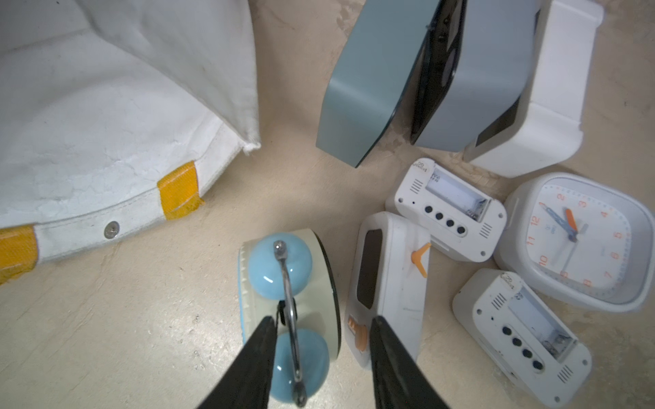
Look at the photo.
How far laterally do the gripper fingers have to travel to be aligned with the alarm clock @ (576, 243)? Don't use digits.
Right twenty centimetres.
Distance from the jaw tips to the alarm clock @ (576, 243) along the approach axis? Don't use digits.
Nine centimetres.
